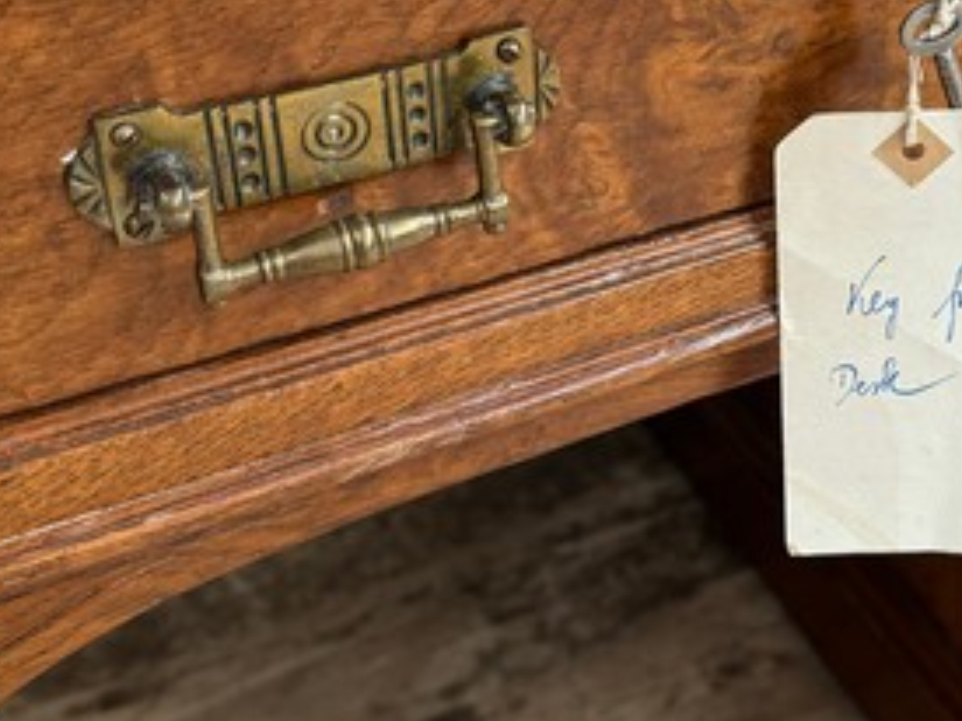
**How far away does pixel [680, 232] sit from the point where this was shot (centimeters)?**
Somewhere near 55.9cm.

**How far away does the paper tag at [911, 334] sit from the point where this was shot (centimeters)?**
Somewhere near 57.7cm.

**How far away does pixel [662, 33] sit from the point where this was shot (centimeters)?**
Somewhere near 53.3cm.

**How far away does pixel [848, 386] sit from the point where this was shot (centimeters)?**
Somewhere near 58.1cm.

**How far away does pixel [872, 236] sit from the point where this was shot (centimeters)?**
Somewhere near 56.7cm.

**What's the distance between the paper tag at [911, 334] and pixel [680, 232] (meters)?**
About 0.057m.

